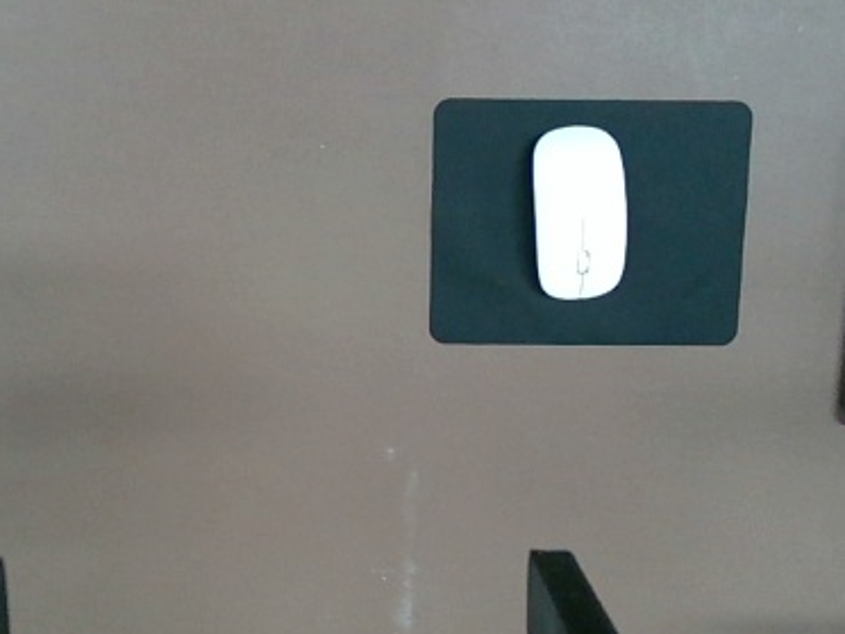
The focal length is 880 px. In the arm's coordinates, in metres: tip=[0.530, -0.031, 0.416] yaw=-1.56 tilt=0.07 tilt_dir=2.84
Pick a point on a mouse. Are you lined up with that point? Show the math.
Mouse: pixel (580, 192)
Spot straight below the gripper: (325, 233)
Offset right in the picture ≈ 0.162 m
Offset up in the picture ≈ 0.026 m
Picture right, in the arm's axes = (cos(yaw), sin(yaw)) = (cos(-1.56), sin(-1.56)) = (0.011, -1.000)
Picture up, in the arm's axes = (-sin(yaw), cos(yaw)) = (1.000, 0.011)
Move = offset right × picture right + offset up × picture up = 0.162 × (0.011, -1.000) + 0.026 × (1.000, 0.011) = (0.028, -0.162) m
Goal = tip + move = (0.530, -0.031) + (0.028, -0.162) = (0.558, -0.193) m
Length of the move = √(0.028² + (-0.162)²) = 0.164 m
Lined up (within 0.02 m)? 0.164 ≥ 0.02, so no
